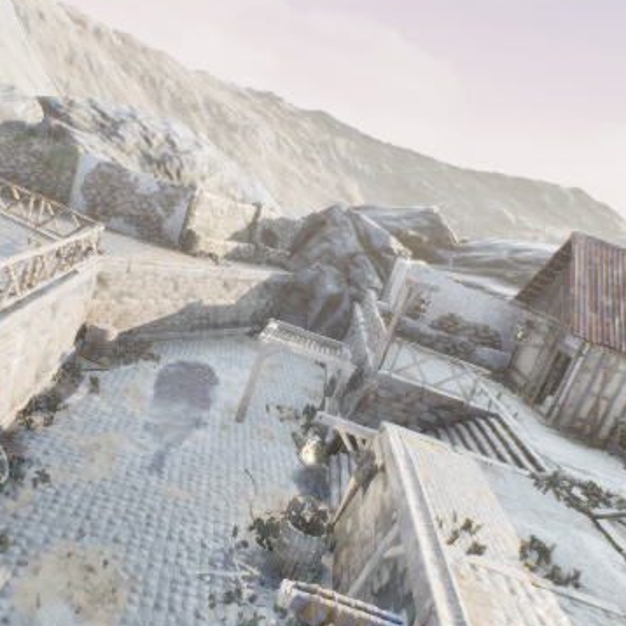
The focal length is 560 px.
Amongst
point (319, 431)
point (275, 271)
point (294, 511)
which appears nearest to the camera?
point (294, 511)

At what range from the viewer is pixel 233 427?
17748 mm

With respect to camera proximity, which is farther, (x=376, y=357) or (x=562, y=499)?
(x=376, y=357)

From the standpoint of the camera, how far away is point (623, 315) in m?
18.3

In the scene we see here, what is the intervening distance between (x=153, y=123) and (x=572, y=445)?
32874 millimetres

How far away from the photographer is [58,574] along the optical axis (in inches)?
365

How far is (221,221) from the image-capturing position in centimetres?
3005

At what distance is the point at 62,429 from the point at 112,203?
15727 millimetres

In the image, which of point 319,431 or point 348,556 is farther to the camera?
point 319,431

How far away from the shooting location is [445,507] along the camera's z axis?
32.0 feet

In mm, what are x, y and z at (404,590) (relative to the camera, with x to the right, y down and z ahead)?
(1340, 4136, 8266)

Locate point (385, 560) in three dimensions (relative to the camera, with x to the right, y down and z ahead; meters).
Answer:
(1.21, 4.22, 9.45)

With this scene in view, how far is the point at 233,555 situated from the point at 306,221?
26.7 metres

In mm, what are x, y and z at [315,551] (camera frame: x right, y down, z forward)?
(24, 4940, 11344)

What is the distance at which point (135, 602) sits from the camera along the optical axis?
367 inches

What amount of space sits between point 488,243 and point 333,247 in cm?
1442

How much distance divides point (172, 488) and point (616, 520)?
31.8 ft

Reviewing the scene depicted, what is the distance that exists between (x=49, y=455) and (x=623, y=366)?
54.0ft

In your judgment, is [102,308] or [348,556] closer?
[348,556]

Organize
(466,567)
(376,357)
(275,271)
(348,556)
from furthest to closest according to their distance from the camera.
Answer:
(275,271)
(376,357)
(348,556)
(466,567)

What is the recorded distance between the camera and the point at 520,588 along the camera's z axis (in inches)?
315

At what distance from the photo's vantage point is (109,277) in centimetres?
1974

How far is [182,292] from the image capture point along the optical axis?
2387 centimetres
